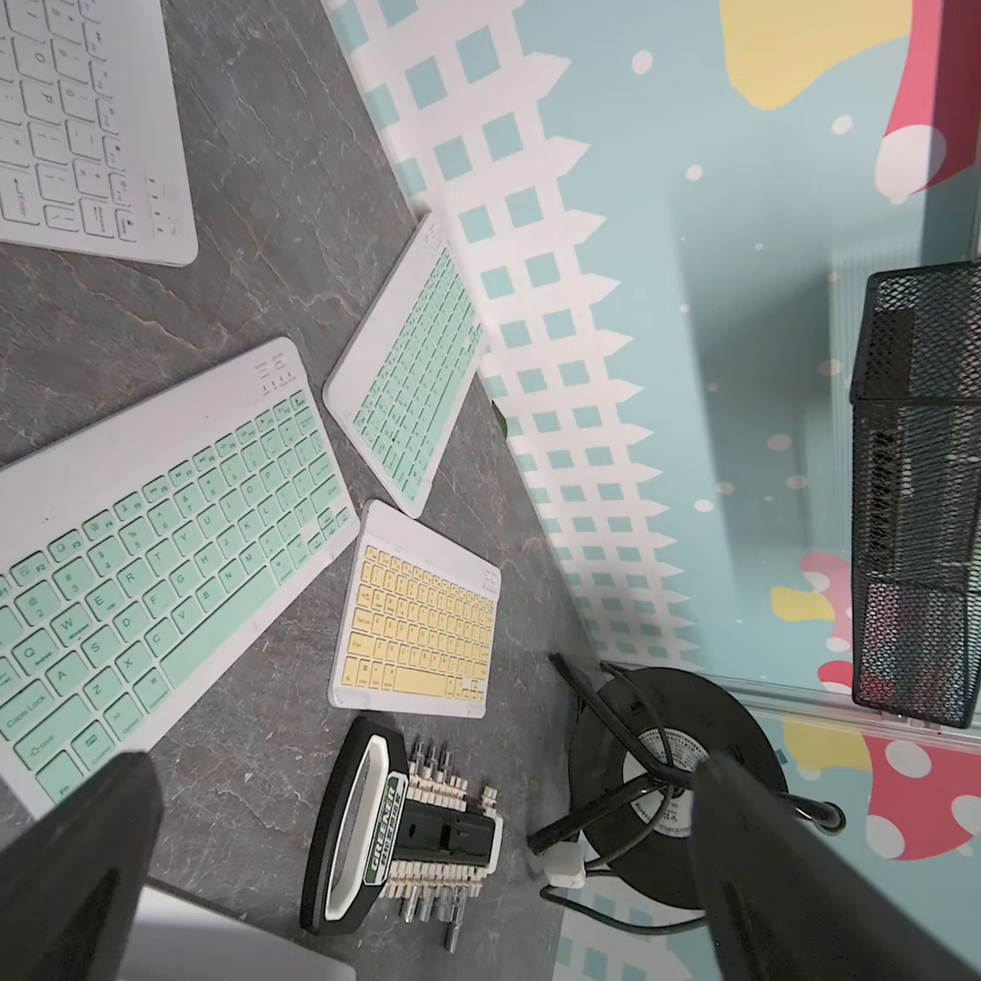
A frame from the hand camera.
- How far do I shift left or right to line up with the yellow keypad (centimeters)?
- right by 0.2 centimetres
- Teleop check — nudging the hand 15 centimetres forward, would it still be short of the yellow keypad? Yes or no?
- yes
